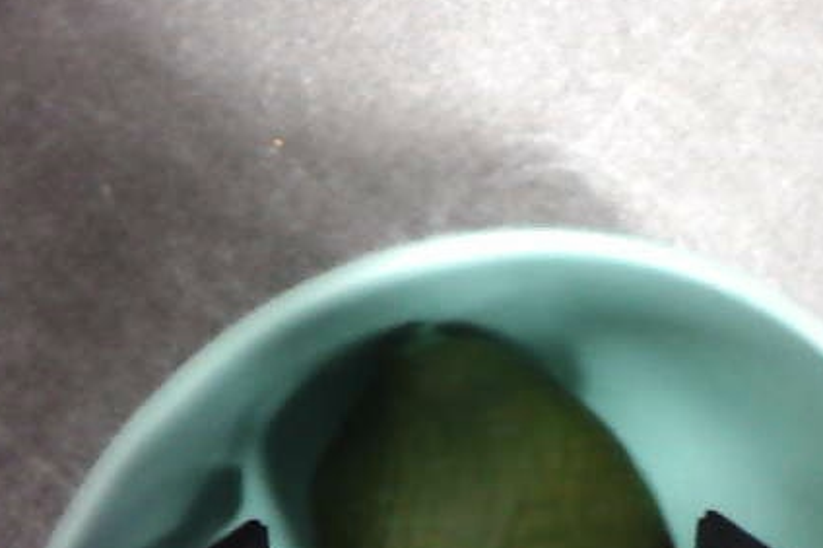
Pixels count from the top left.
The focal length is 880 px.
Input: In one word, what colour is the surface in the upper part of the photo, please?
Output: Grey
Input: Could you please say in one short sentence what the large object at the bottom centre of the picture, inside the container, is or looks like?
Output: It is a rounded, dark green object that looks like a fruit or vegetable, perhaps an avocado or a mango.
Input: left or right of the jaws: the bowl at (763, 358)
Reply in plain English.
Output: The bowl at (763, 358) lies to the gripper's right.
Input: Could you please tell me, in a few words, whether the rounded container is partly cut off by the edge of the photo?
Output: Yes, it is cut off.
